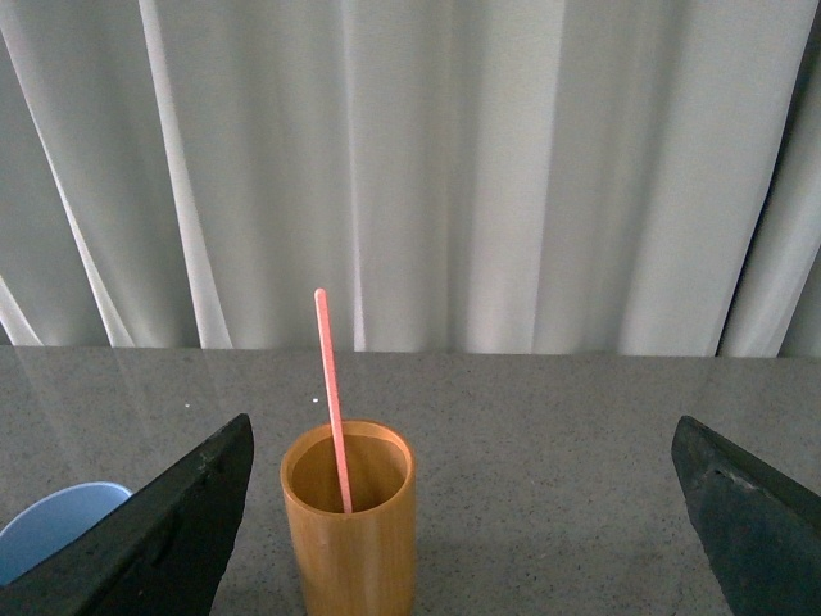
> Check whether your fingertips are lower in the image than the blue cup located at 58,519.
no
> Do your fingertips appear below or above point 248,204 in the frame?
below
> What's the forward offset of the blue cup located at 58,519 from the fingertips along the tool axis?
0.138 metres
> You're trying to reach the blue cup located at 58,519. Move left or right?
left
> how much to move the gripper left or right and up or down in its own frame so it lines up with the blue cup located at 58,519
left by 0.234 metres, down by 0.205 metres
